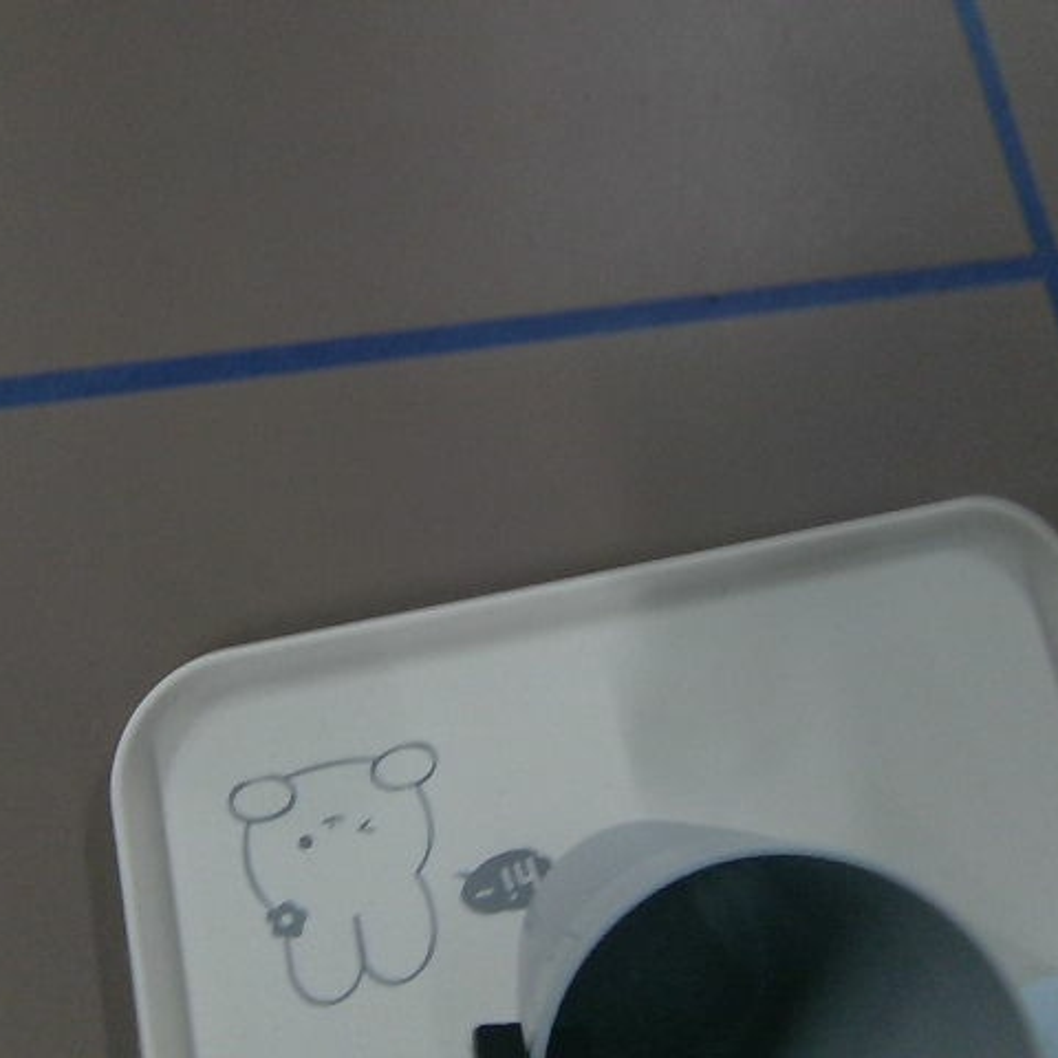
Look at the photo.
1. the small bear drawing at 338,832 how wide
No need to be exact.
~2 inches
